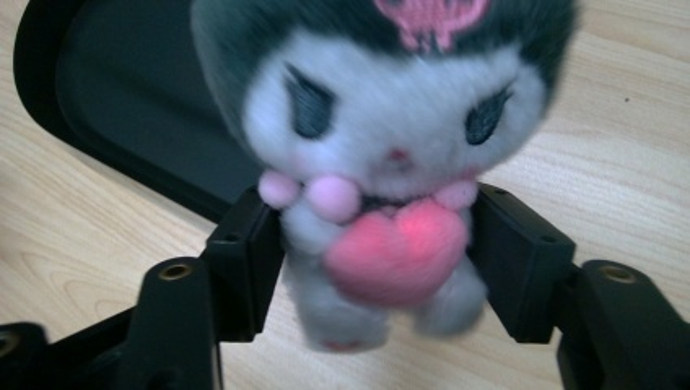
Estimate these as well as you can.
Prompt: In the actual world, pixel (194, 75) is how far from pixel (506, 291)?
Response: 0.242 m

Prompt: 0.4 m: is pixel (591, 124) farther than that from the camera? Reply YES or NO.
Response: NO

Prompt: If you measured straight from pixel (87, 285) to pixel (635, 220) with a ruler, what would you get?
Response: 0.335 m

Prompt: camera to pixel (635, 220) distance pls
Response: 0.181 m

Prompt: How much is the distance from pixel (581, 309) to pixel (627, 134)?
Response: 0.172 m

